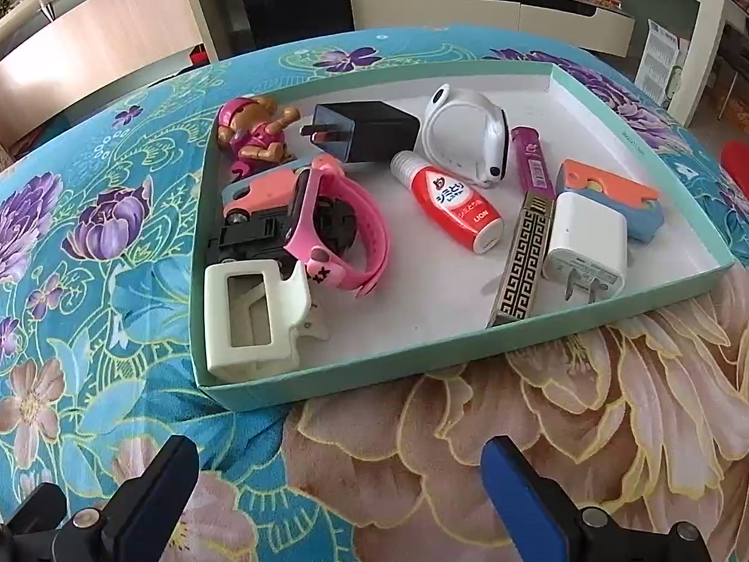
### If a robot misplaced the pink watch onto the white charger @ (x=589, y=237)'s location, which direction in the image fixes it, right or left?
Left.

### Poking the pink watch so it drifts toward the white charger: left or right side, as the camera sees it?
Left.

